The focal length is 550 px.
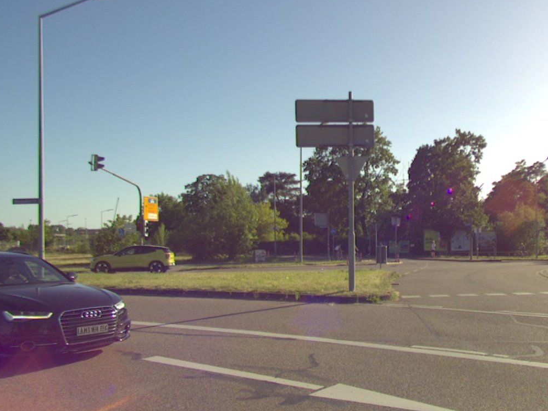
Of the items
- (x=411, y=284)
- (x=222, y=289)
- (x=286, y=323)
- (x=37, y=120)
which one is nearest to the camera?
(x=286, y=323)

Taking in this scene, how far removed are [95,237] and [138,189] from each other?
8.74 meters

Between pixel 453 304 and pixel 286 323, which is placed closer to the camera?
pixel 286 323

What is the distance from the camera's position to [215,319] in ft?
36.1

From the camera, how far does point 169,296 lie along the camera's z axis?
1559 cm

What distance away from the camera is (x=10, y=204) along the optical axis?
2170 cm

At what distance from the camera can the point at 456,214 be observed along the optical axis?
219 feet

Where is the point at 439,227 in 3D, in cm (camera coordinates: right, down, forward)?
(2099, 260, 6737)

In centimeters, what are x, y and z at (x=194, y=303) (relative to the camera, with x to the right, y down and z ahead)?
(-192, 236, 1390)

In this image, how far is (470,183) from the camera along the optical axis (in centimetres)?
6858

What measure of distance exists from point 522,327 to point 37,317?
722 cm

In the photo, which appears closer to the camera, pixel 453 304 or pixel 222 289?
pixel 453 304

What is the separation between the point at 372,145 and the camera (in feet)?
45.6

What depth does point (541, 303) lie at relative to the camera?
37.5 feet

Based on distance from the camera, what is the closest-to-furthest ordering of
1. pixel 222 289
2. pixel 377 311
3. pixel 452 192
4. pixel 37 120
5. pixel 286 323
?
pixel 286 323 < pixel 377 311 < pixel 222 289 < pixel 37 120 < pixel 452 192

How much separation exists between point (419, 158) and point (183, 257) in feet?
158

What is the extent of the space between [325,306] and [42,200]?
13.5 meters

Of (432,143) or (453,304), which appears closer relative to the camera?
(453,304)

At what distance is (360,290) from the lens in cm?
1373

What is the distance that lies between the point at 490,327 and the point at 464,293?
19.7 ft

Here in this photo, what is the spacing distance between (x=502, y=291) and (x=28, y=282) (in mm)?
11455

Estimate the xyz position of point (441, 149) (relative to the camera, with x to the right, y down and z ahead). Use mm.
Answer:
(21060, -6903, 66960)

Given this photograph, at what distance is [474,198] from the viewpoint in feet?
225
